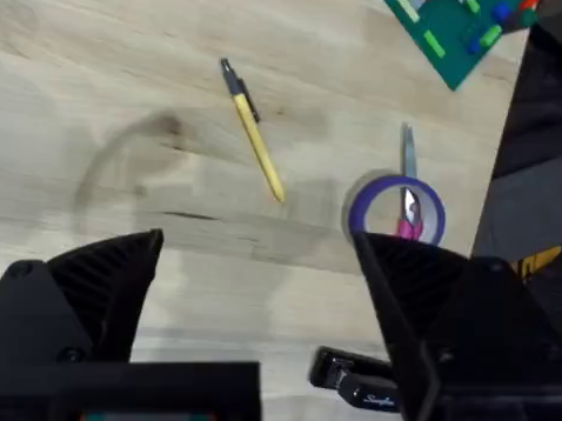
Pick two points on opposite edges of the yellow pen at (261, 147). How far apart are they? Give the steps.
Physical size ≈ 14.4 cm
Edges: (225, 59), (284, 200)
Apparent size = √((284 − 225)² + (200 − 59)²) = 153 px
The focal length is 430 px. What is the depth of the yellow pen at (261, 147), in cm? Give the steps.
Distance = focal length × physical size ÷ apparent size = 430 × 14.4 ÷ 153 = 40.5 cm
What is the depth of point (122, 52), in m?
0.370
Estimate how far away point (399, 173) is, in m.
0.470
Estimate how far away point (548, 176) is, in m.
1.324
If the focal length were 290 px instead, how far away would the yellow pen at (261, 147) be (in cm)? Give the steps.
Distance = focal length × physical size ÷ apparent size = 290 × 14.4 ÷ 153 = 27.3 cm
